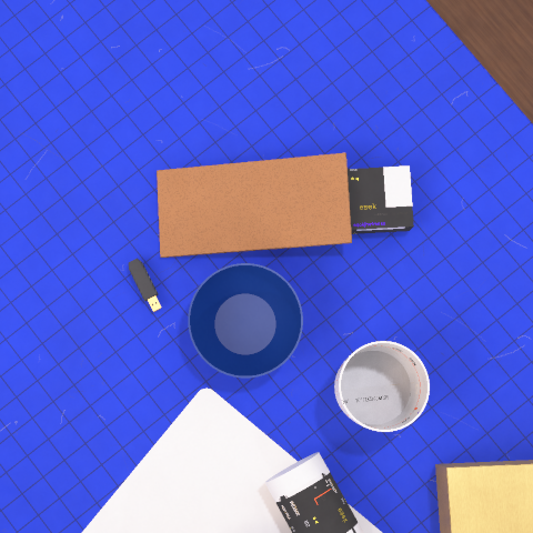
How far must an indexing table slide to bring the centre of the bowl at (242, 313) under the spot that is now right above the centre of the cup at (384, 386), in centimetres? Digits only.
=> 12
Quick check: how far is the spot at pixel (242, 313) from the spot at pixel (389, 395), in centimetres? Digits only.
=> 14
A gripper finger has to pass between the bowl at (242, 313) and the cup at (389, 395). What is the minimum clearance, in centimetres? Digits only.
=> 4
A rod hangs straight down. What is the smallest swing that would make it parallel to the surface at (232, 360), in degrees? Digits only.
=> 32
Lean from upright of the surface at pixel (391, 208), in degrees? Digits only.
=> 90
